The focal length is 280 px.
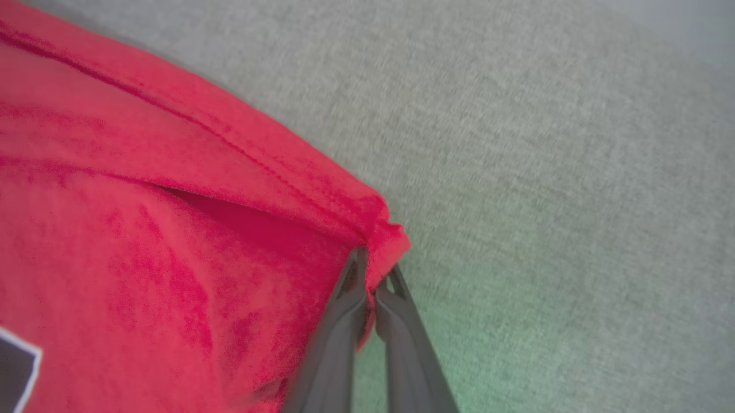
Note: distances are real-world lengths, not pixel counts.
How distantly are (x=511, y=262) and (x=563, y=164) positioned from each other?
0.04m

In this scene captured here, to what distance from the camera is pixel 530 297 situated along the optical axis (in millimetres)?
109

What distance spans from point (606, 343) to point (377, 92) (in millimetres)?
135

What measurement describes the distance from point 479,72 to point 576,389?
0.436ft

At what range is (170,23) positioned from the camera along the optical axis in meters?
0.11

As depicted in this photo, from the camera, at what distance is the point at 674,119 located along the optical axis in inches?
4.76

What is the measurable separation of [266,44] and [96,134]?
71 mm

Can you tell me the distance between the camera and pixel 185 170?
10.5 cm

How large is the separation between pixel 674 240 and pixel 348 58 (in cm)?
15.6

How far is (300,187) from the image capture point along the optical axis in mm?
104

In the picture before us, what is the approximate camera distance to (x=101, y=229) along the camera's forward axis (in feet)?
0.34

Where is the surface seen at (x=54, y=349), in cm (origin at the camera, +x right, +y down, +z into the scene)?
(-11.8, 5.4, 10.0)

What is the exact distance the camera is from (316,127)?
10.7cm

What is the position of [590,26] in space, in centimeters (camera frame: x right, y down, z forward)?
(9.9, -8.0, 12.2)

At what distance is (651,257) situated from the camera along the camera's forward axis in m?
0.11

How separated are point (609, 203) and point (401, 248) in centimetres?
9.0

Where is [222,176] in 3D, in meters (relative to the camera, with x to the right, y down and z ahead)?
(-0.054, -0.011, 0.105)

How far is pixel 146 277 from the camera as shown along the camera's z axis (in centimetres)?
10.3
